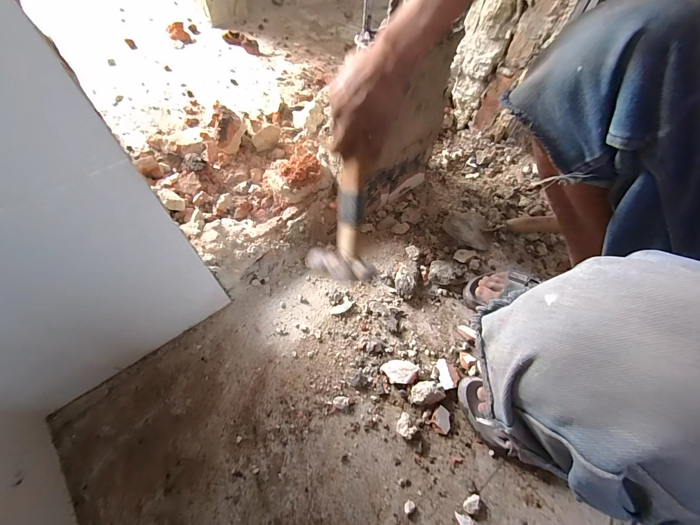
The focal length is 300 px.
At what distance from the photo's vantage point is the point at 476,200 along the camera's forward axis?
0.725m

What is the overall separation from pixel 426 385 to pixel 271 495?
280mm

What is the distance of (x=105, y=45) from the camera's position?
3.125ft

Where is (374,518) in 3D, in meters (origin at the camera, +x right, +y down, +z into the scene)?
(0.034, 0.358, 0.423)

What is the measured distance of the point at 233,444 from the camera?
0.460 metres

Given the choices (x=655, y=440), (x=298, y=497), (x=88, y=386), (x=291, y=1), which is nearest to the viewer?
(x=655, y=440)

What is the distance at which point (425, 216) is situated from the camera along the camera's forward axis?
2.291 ft

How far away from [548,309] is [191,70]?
1.150m

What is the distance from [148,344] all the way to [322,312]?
29.9cm

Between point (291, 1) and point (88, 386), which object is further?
point (291, 1)

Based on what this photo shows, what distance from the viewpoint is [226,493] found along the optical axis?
43.1 cm

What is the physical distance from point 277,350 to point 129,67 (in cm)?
99.2

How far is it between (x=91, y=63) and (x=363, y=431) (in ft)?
4.051

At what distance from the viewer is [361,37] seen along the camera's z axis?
453 mm

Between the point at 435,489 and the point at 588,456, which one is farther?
the point at 435,489

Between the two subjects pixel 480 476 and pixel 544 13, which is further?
pixel 544 13

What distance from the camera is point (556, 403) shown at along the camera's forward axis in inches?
5.96

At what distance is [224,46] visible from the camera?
39.72 inches

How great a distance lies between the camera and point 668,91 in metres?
0.240

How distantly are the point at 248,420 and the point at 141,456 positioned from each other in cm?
15.7

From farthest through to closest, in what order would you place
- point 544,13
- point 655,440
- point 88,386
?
point 544,13
point 88,386
point 655,440

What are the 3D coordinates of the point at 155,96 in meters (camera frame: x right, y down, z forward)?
(-0.554, -0.472, 0.859)

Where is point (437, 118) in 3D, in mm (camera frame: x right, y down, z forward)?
(178, -296, 619)
